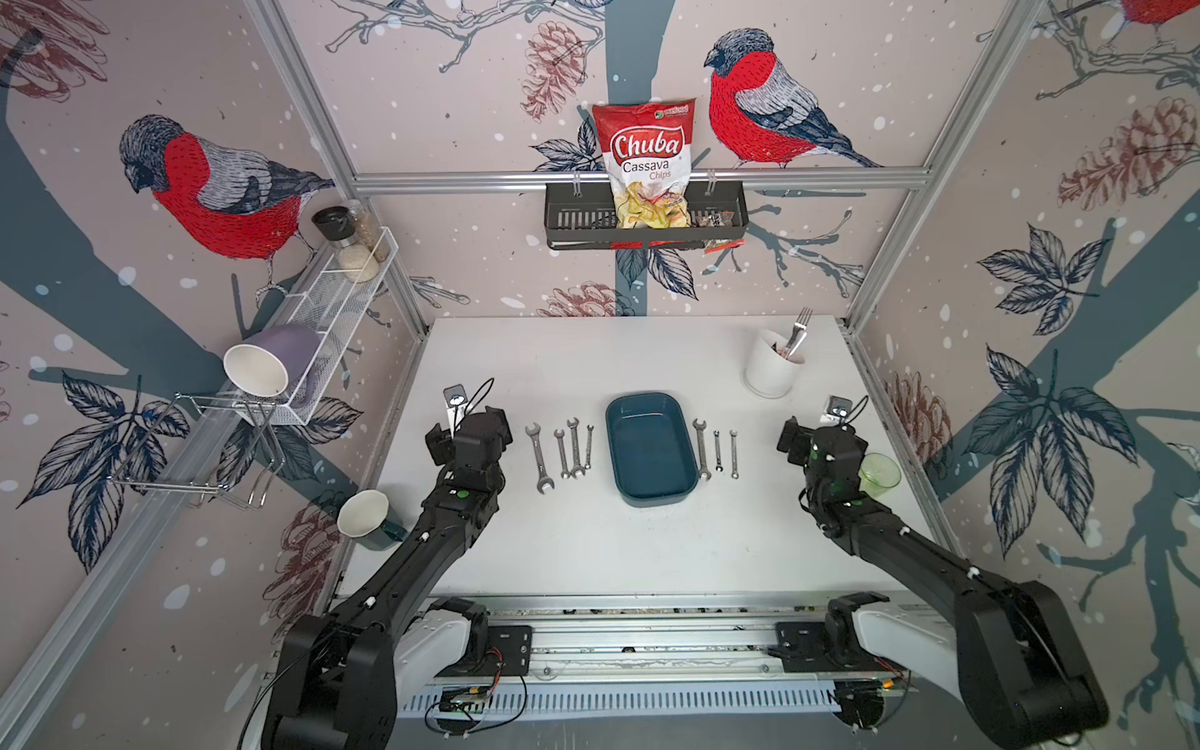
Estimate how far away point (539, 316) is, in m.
1.26
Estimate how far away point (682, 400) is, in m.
1.09
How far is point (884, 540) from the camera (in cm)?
57.0
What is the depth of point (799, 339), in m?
1.04
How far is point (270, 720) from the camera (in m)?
0.40
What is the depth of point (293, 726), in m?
0.40
